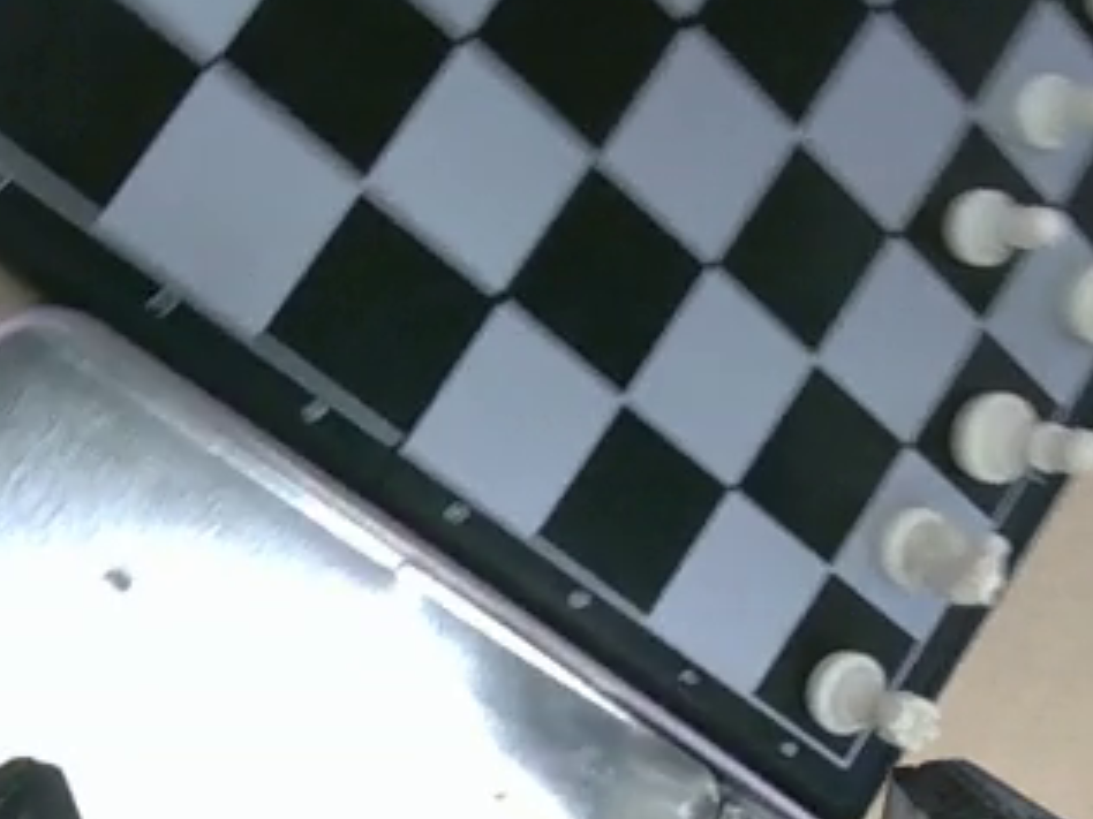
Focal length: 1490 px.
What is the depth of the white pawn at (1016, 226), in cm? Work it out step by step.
Actual span ≈ 2.5 cm
Edges: (945, 226), (1070, 226)
Apparent span = 1070 - 945 = 125 px
Distance = focal length · actual span / apparent span = 1490 · 2.5 / 125 = 29.8 cm
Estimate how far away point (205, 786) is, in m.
0.274
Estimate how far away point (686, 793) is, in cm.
32.1
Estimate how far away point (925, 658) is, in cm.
33.2
